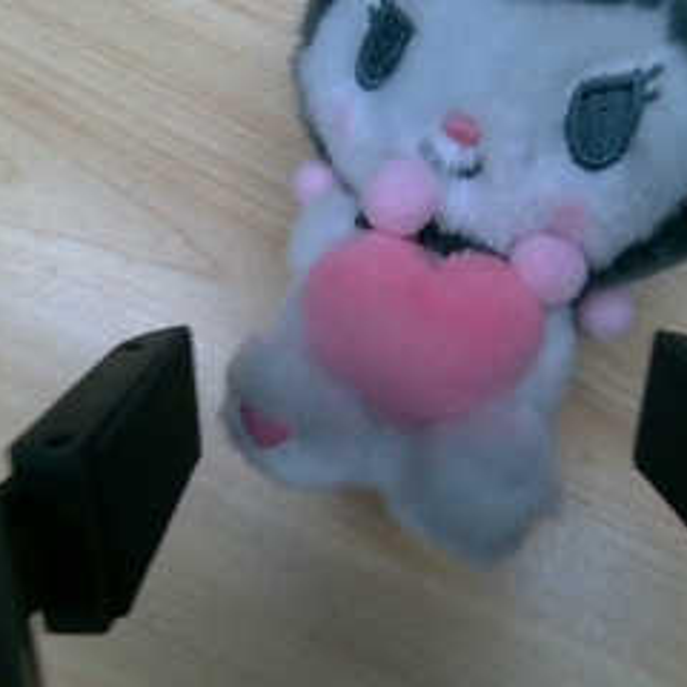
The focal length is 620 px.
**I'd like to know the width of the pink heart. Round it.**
Just about 3 cm.

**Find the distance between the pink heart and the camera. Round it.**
About 8 cm.

